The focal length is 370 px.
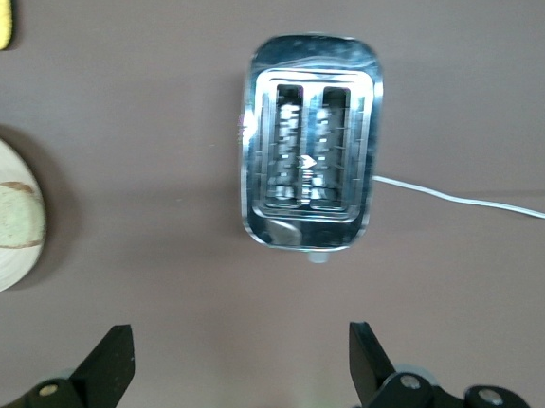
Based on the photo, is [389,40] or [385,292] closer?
[389,40]

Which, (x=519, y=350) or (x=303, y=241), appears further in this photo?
(x=519, y=350)

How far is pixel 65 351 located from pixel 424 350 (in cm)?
66.2

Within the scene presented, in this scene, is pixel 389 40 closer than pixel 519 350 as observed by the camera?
Yes

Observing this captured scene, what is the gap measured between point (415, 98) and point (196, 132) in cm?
35.2

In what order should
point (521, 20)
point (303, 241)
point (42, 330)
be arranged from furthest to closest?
1. point (42, 330)
2. point (521, 20)
3. point (303, 241)

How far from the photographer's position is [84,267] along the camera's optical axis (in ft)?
2.138

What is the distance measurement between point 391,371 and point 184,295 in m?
0.584

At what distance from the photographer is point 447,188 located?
598 mm

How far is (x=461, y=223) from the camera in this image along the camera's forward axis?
609 millimetres

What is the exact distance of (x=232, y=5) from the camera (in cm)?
55.4

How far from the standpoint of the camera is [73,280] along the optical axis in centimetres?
65.8

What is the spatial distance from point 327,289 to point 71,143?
503mm

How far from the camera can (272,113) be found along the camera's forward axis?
41.5cm

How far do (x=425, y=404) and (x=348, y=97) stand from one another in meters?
0.363

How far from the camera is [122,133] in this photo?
601 mm

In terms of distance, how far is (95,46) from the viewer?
574mm

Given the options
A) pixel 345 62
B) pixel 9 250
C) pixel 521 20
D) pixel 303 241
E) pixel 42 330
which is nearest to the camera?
pixel 345 62

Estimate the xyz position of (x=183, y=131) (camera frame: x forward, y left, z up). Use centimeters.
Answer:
(59.6, 14.6, 12.0)

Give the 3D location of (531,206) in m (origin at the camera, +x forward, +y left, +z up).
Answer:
(0.598, -0.420, -0.005)

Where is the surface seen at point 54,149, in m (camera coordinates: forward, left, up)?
(0.611, 0.371, 0.094)

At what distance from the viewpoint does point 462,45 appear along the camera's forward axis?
1.816 ft

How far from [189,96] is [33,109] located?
266mm
